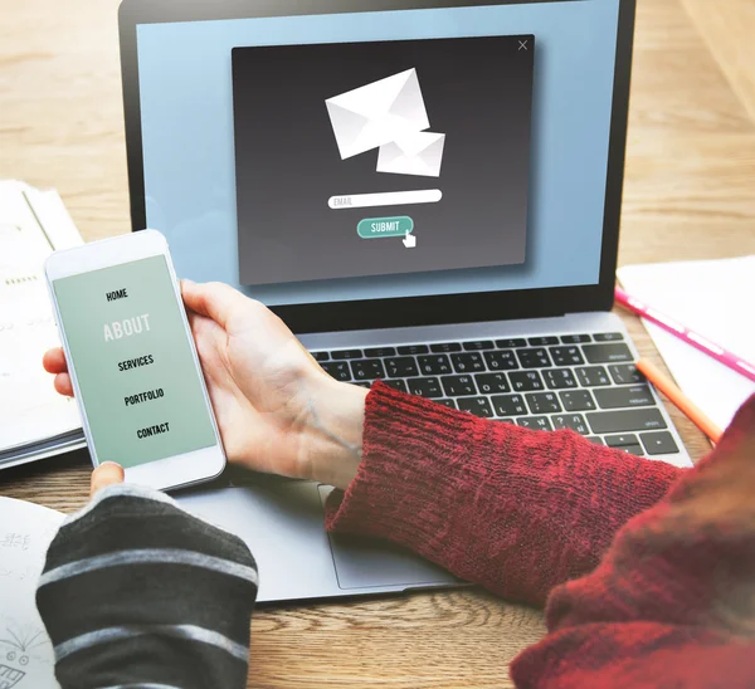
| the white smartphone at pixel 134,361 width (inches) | 2.5 |
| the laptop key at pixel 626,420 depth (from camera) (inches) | 30.6 |
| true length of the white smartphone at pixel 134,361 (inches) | 5.1 |
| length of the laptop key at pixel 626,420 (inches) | 1.6 |
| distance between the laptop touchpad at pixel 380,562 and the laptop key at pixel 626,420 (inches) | 6.3 |
